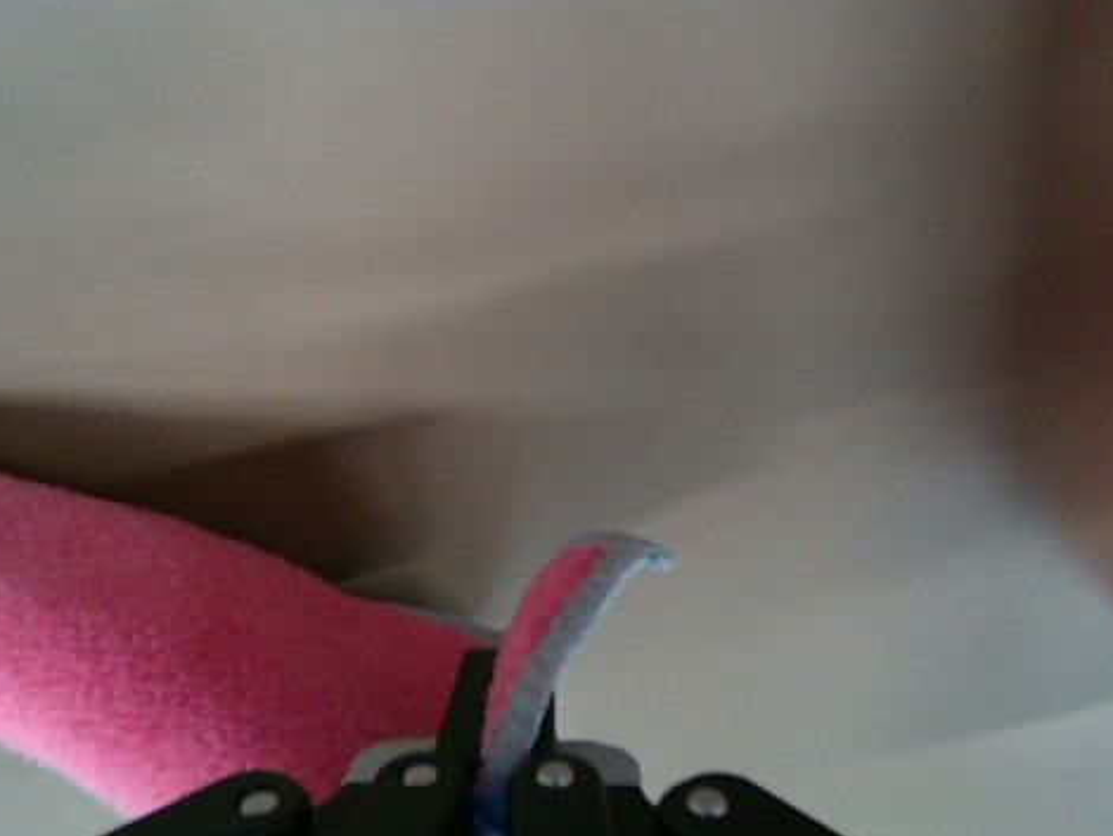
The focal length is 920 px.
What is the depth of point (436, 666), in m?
0.170
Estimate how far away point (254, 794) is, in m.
0.110
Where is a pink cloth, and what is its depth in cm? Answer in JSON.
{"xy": [145, 654], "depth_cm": 17.0}
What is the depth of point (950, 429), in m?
0.245
